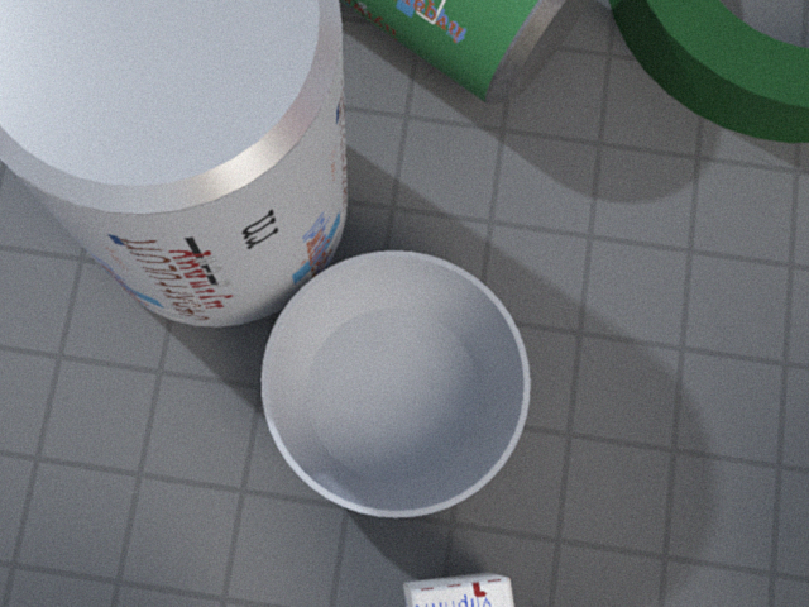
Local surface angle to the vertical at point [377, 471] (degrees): 89 deg
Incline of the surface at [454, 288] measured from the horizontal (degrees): 73 deg
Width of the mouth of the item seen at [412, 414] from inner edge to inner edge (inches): 2.6 inches
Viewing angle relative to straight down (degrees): 13 deg
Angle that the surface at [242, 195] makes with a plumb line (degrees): 1 deg
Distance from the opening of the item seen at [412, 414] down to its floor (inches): 0.9 inches
